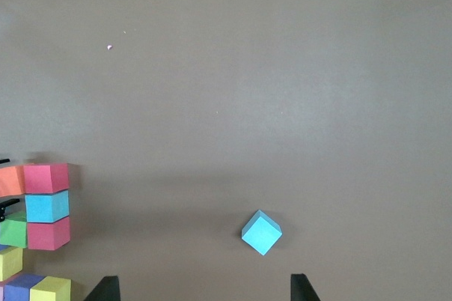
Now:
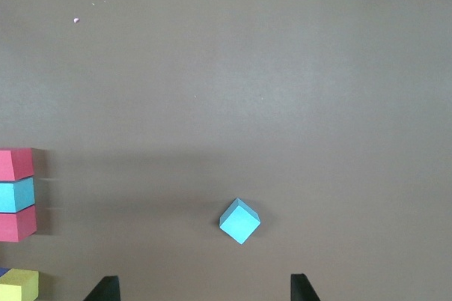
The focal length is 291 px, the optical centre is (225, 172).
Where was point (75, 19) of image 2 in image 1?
[109, 46]
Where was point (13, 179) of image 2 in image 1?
[51, 191]
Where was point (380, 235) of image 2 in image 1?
[407, 248]
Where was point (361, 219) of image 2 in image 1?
[386, 231]
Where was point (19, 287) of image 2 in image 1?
[54, 294]
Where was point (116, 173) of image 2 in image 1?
[143, 186]
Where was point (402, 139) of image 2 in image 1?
[426, 149]
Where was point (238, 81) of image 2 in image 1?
[258, 96]
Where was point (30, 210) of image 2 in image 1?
[65, 220]
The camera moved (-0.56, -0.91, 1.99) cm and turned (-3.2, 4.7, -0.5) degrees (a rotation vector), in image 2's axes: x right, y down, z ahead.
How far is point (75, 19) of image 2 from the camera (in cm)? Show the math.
Same point in image 1: (109, 46)
Lens distortion: small
Corrected for the turn = (109, 46) rotated by (3.2, -4.7, 0.5) degrees = (78, 20)
Shift in x = 78 - 75 = 3 px, too small to triangulate
Depth ~ 56.2 cm
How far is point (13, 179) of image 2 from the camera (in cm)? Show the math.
Same point in image 1: (51, 191)
Lens distortion: small
Corrected for the turn = (51, 191) rotated by (3.2, -4.7, 0.5) degrees = (17, 174)
Shift in y = 174 - 179 = -5 px, too small to triangulate
Depth ~ 56.0 cm
